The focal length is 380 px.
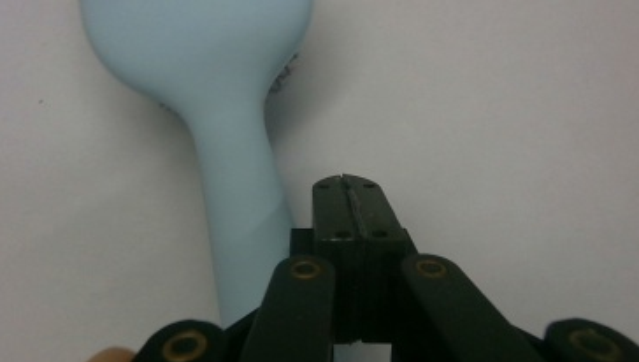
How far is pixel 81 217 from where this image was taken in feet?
0.413

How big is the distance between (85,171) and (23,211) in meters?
0.023

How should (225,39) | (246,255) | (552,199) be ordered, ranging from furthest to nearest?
(552,199), (225,39), (246,255)

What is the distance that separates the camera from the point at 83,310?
0.116 meters

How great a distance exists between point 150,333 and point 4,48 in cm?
12.8

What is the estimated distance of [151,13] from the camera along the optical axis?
0.351 ft

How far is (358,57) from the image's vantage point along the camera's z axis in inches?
5.83

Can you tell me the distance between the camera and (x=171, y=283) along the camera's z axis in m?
0.119

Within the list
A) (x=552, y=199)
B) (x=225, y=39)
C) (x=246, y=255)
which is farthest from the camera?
(x=552, y=199)

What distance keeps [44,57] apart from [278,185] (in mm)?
122

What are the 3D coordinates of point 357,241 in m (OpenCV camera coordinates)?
(0.007, 0.012, 0.076)

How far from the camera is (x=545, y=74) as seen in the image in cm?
14.6

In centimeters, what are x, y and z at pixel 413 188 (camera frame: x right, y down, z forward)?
(3.2, 0.3, 13.0)

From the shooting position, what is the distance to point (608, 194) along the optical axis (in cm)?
13.0

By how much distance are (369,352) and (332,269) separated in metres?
0.048

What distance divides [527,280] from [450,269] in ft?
0.223

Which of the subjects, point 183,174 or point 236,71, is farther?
point 183,174

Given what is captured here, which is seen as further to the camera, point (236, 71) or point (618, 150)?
point (618, 150)

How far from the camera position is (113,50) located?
0.108 meters

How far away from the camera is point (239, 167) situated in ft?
0.322

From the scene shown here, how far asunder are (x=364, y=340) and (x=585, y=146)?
4.42 inches

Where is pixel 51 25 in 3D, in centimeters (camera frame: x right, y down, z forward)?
(-10.9, -6.3, 15.2)

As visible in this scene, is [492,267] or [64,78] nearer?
[492,267]
